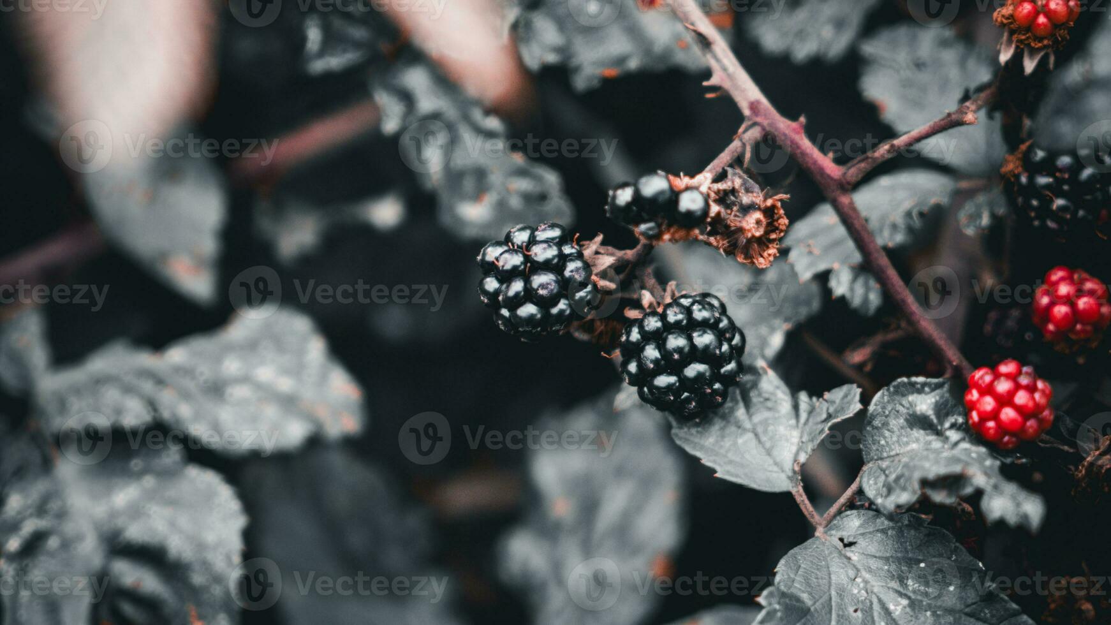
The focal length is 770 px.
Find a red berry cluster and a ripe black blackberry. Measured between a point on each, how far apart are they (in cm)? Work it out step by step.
Red berry cluster: pixel (1007, 404), depth: about 11.0 cm
Ripe black blackberry: pixel (684, 355), depth: about 10.9 cm
Difference in the image plane: about 4.7 cm
Depth difference = 11.0 - 10.9 = 0.1 cm
Total distance = sqrt(difference in the image plane^2 + depth difference^2) = sqrt(4.7^2 + 0.1^2) = 4.7 cm
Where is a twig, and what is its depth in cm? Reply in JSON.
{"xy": [918, 136], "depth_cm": 11.1}
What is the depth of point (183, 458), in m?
0.164
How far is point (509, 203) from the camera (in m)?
0.164
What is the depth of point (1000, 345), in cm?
13.7
